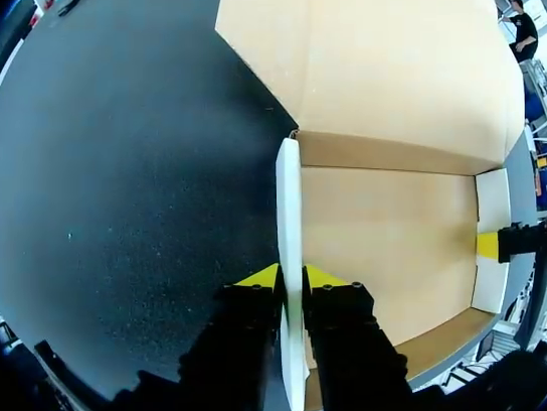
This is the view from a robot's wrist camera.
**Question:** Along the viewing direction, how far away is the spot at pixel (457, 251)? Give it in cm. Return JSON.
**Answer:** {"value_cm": 12.8}

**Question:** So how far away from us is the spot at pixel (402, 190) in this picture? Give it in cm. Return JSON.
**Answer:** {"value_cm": 11.9}

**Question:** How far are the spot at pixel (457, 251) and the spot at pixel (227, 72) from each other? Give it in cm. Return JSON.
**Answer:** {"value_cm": 22.7}

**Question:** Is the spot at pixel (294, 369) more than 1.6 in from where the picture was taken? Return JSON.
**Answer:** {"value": true}

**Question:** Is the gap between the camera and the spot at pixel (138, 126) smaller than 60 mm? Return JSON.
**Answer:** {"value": false}

